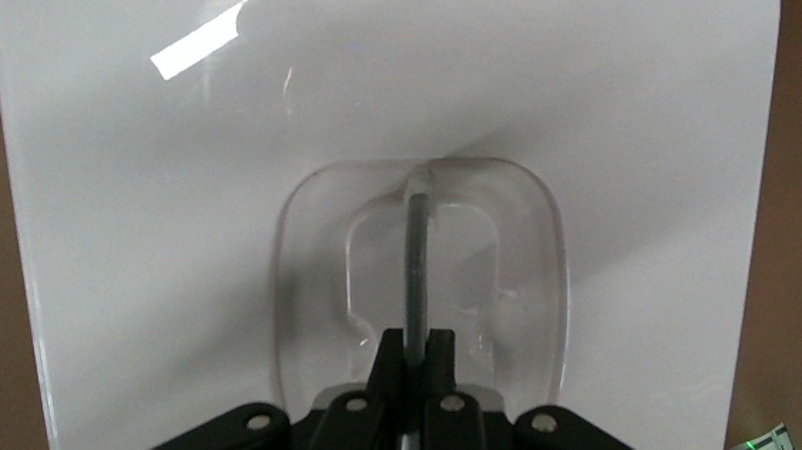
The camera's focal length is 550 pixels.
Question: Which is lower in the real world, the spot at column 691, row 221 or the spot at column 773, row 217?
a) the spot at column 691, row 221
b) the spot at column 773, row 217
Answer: b

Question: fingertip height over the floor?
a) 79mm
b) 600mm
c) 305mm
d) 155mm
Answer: c

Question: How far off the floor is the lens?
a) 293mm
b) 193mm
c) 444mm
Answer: c

